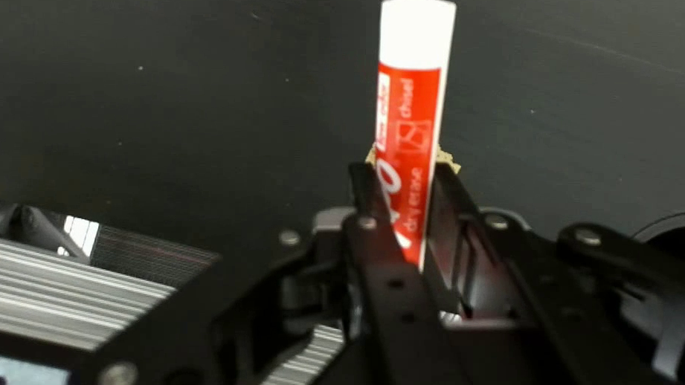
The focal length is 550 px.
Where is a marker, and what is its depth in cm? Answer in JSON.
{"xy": [419, 94], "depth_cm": 14.0}
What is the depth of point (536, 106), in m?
0.285
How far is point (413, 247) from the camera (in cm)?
16.1
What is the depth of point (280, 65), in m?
0.255
